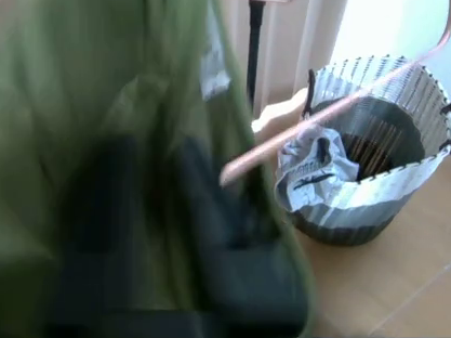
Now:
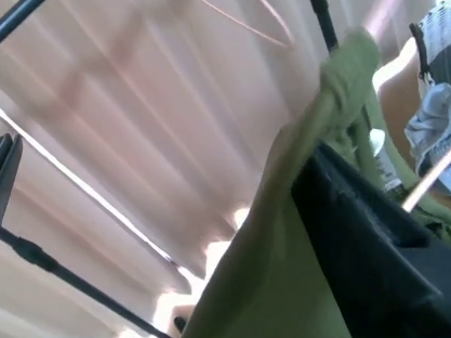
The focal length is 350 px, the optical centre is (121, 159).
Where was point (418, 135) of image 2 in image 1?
[285, 158]
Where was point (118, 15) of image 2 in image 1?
out of view
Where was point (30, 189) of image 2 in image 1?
out of view
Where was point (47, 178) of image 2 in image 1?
out of view
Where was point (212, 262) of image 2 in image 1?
hidden
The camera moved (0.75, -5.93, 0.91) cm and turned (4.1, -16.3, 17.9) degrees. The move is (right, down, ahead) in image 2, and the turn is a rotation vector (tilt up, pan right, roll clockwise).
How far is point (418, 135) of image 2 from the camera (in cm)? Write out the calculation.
Match in image 1: (285, 158)
Lens distortion: too large to triangulate
Estimated depth ~ 72.3 cm
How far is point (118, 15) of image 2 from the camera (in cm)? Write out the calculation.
Match in image 1: out of view, so can't triangulate
Estimated depth ~ 76.7 cm
